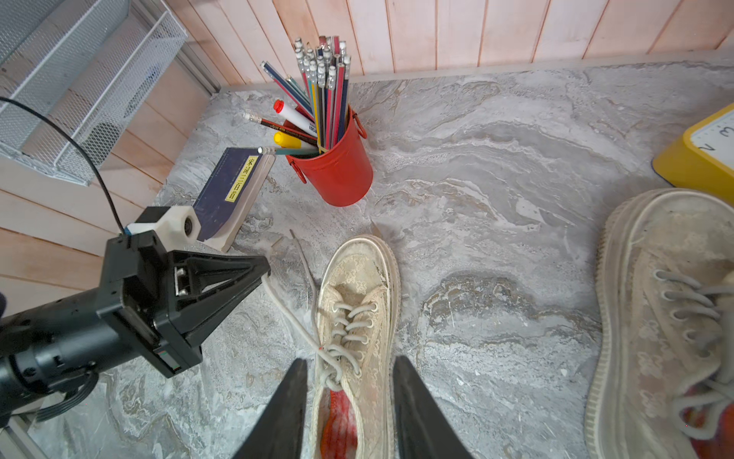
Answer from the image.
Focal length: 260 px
the surface at (389, 126) vs the surface at (92, 208) nearer: The surface at (389, 126)
depth at the surface at (587, 19): 34.6 cm
the surface at (596, 284) z distance from camera: 26.0 cm
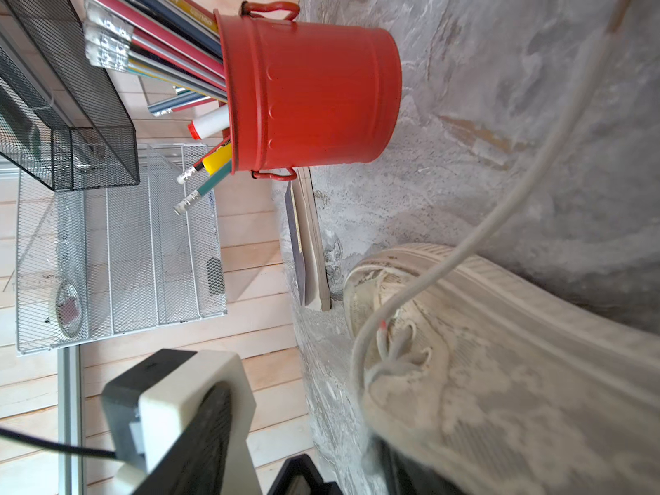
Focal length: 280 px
the surface at (208, 85) vs the surface at (309, 260) nearer: The surface at (208, 85)
depth at the surface at (195, 445): 6.3 cm
the surface at (213, 357) z distance from camera: 10.4 cm
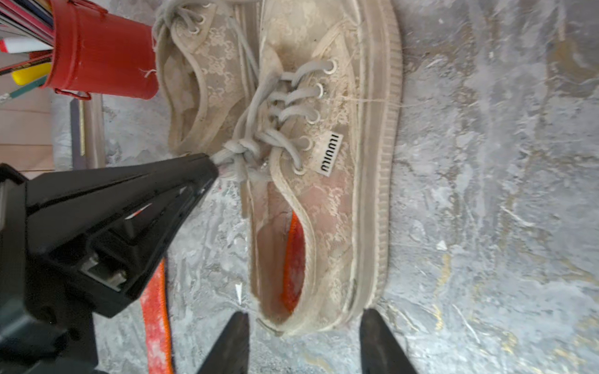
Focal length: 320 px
the surface at (71, 246) vs the surface at (323, 315) nearer: The surface at (71, 246)
depth at the surface at (302, 368): 28.8 cm
the surface at (375, 46) z distance from camera: 18.4 cm
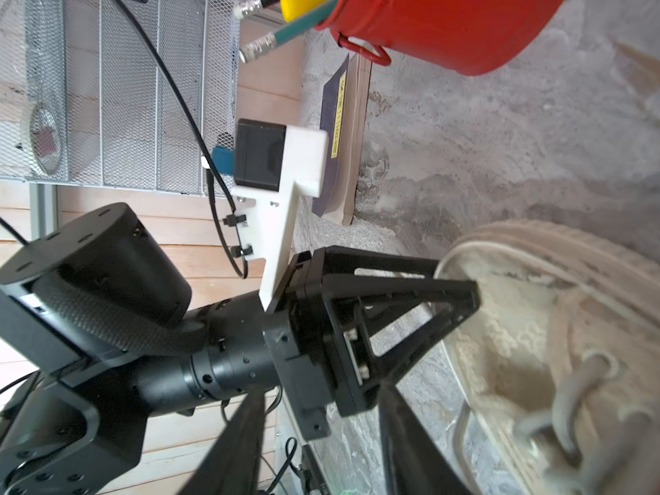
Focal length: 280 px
the surface at (83, 298) vs the surface at (97, 103) nearer: The surface at (83, 298)
depth at the surface at (328, 371): 13.4 cm
the surface at (530, 196) z distance from camera: 16.0 cm
